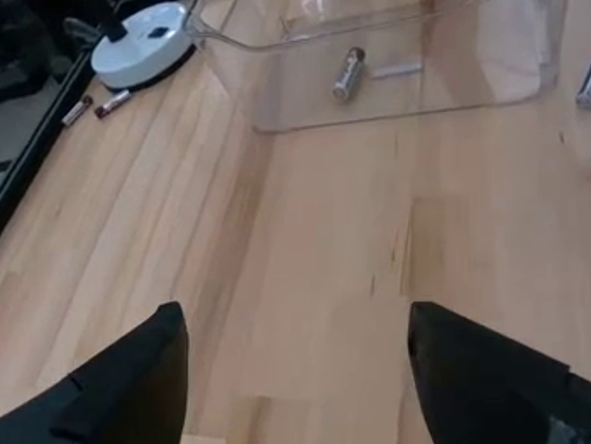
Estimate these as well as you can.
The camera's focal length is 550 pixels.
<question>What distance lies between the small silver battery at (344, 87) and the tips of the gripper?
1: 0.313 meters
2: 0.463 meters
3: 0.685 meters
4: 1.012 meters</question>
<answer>1</answer>
